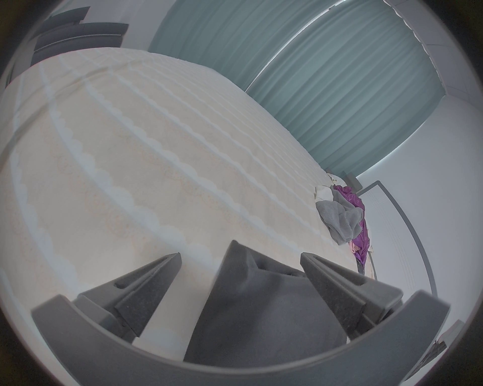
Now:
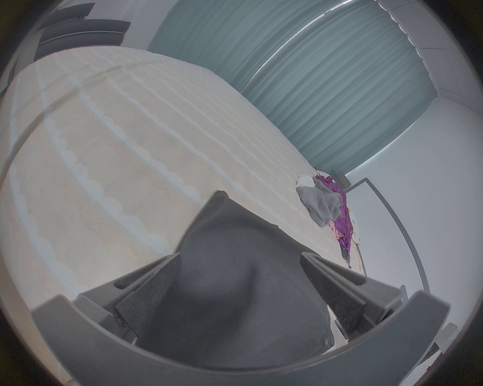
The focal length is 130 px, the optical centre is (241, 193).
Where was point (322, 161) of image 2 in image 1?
[333, 163]
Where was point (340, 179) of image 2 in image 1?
[351, 181]
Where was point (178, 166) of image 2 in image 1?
[174, 212]
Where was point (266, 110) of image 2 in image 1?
[273, 111]
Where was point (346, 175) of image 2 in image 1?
[357, 177]
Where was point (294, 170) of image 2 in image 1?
[310, 180]
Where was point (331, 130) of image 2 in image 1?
[342, 130]
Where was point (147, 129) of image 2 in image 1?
[129, 152]
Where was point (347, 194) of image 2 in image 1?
[359, 197]
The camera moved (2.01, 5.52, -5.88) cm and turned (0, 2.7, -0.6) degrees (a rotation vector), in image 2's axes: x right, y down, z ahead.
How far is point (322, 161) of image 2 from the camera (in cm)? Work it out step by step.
In image 1: (333, 163)
Lens distortion: too large to triangulate
Estimated depth ≈ 150.2 cm
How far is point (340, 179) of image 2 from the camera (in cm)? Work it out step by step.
In image 1: (351, 181)
Lens distortion: too large to triangulate
Estimated depth ≈ 144.4 cm
